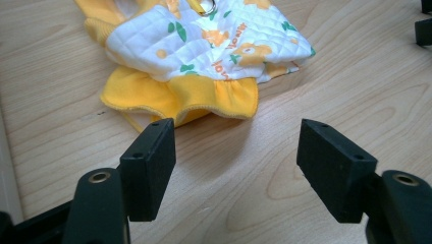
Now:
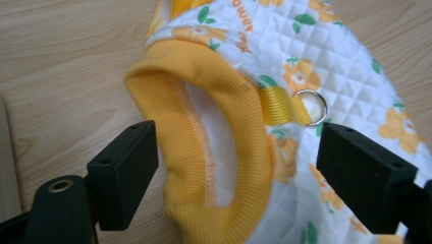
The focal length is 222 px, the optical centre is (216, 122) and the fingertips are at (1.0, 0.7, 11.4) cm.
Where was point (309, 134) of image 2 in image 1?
[204, 19]
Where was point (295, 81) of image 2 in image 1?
out of view
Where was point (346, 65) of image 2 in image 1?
out of view
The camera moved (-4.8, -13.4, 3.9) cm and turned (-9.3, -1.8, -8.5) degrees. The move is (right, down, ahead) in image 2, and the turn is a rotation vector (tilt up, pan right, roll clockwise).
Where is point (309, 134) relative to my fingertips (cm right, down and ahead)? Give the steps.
Same point in image 1: (204, 19)
Lens distortion: small
Without the rotation = (204, 19) rotated by (9.3, 1.8, 8.5) degrees = (230, -29)
Disparity in y = -29 - 134 = -163 px
Pixels from centre = -29 - 122 = -151 px
Depth = (focal length * move down - pixels from centre * move ahead) / disparity = (222 * (-13.4) - (-151) * 3.9) / (-163) = (-2974.8 - (-588.9)) / (-163) = -2385.9 / (-163) = 14.6 cm
Right of the camera = (x - centre x) * depth / focal length = (309 - 216) * 14.6 / 222 = 6.1 cm
Down from the camera = (y - centre y) * depth / focal length = (134 - 122) * 14.6 / 222 = 0.8 cm
From the fingertips = (right, down, depth) - fingertips = (6.1, 0.8, 14.6) - (1.0, 0.7, 11.4) = (5.1, 0.1, 3.2) cm
Between the fingers? no
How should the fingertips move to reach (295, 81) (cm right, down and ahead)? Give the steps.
Same point in image 1: out of view, so can't triangulate
Depth: about 15.1 cm
Right of the camera = (x - centre x) * depth / focal length = (295 - 216) * 15.1 / 222 = 5.4 cm
Down from the camera = (y - centre y) * depth / focal length = (81 - 122) * 15.1 / 222 = -2.8 cm
From the fingertips = (right, down, depth) - fingertips = (5.4, -2.8, 15.1) - (1.0, 0.7, 11.4) = (4.4, -3.5, 3.7) cm
Between the fingers? no
